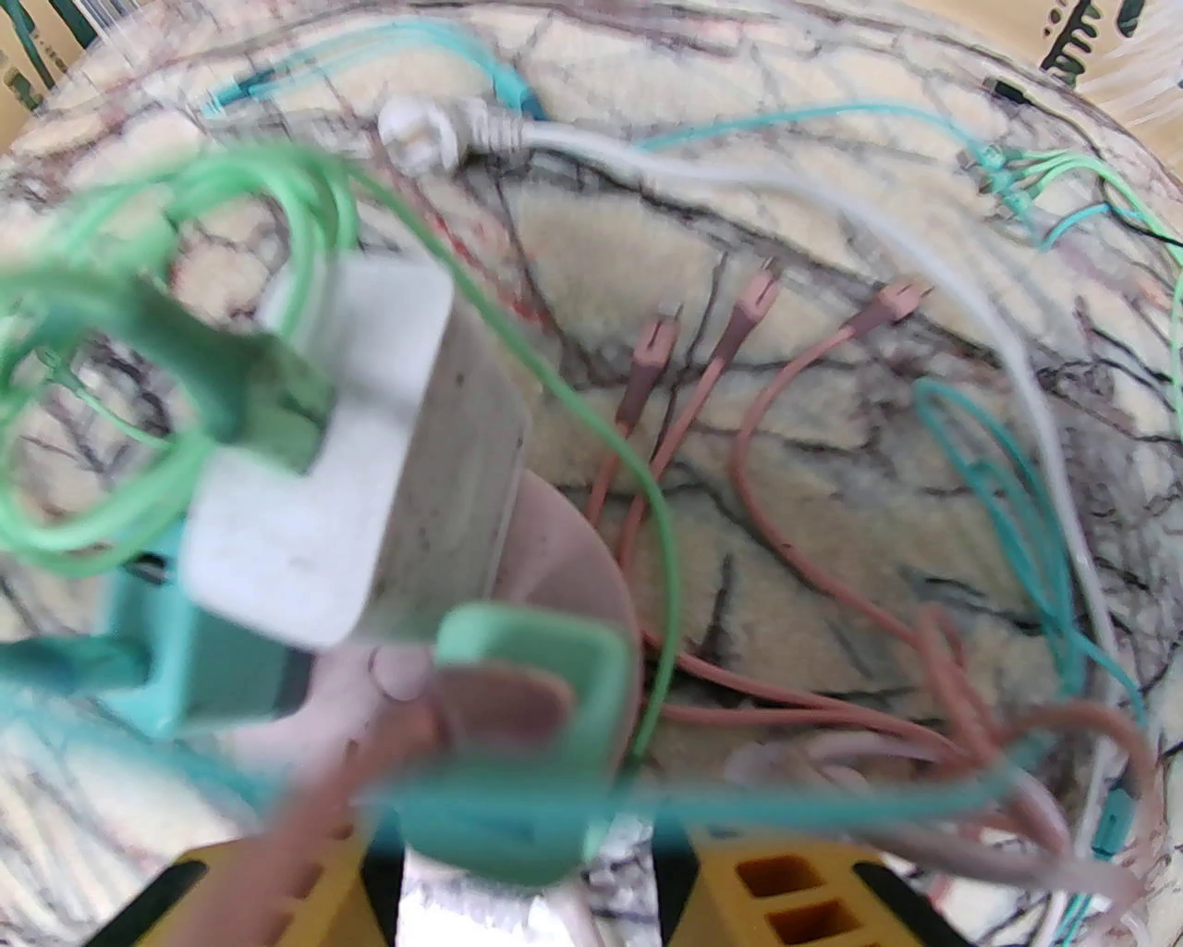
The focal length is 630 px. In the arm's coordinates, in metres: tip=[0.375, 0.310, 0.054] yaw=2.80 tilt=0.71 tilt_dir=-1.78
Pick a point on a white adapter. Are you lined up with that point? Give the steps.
White adapter: at (363, 547)
Going straight down, the gripper lands at: (548, 788)
Offset right in the picture ≈ -0.019 m
Offset up in the picture ≈ 0.036 m
Picture right, in the arm's axes = (cos(yaw), sin(yaw)) = (cos(2.80), sin(2.80)) = (-0.942, 0.335)
Picture up, in the arm's axes = (-sin(yaw), cos(yaw)) = (-0.335, -0.942)
Move = offset right × picture right + offset up × picture up = -0.019 × (-0.942, 0.335) + 0.036 × (-0.335, -0.942) = (0.006, -0.040) m
Goal = tip + move = (0.375, 0.310) + (0.006, -0.040) = (0.381, 0.270) m
Distance to move = √(0.006² + (-0.040)²) = 0.040 m
Lined up (within 0.02 m)? 0.040 ≥ 0.02, so no
